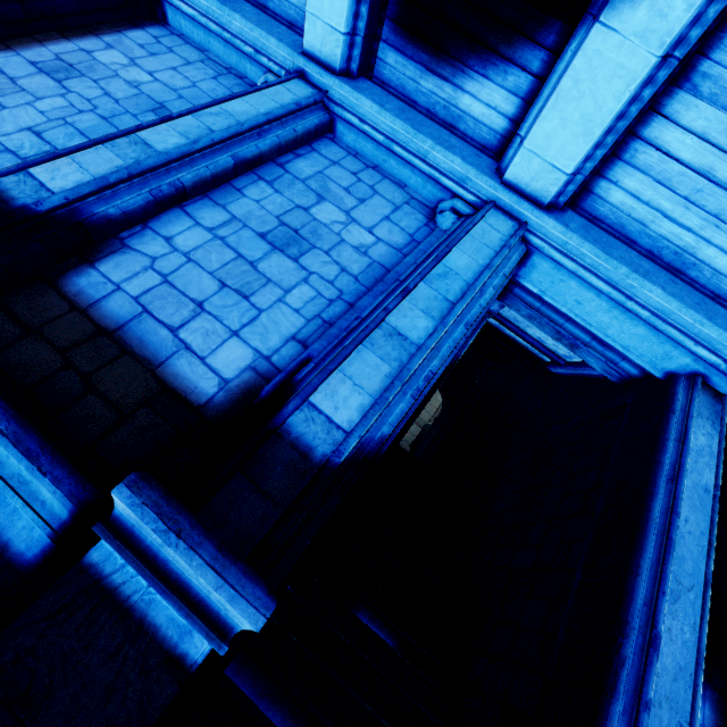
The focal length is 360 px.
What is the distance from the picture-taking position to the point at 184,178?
362 cm

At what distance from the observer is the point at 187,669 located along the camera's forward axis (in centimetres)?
162

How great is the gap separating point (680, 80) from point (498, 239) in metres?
2.00

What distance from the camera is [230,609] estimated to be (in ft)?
5.54

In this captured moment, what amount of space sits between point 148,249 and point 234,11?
3.98 m

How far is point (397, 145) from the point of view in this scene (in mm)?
4527

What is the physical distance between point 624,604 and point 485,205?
413 centimetres

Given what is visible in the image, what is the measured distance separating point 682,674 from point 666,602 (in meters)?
0.43

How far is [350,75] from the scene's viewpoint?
4.74 m

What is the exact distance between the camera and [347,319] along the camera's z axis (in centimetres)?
340

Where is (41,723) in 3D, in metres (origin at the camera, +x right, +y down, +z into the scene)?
(-1.28, 1.43, 1.45)

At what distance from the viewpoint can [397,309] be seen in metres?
3.22

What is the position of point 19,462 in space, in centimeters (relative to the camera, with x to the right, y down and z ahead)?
(-194, 56, 206)

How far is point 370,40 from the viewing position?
4.54 meters

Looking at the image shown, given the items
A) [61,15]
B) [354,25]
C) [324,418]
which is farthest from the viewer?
[61,15]

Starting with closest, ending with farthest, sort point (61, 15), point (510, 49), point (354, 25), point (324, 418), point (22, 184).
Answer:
point (324, 418), point (22, 184), point (510, 49), point (354, 25), point (61, 15)

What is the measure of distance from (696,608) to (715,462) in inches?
58.6

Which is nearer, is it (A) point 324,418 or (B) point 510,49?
(A) point 324,418

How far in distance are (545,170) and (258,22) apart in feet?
14.2

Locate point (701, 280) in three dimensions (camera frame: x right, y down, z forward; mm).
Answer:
(3915, -967, 4211)

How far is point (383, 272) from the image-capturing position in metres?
3.93

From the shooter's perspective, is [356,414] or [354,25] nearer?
[356,414]

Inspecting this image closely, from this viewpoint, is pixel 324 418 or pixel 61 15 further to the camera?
pixel 61 15
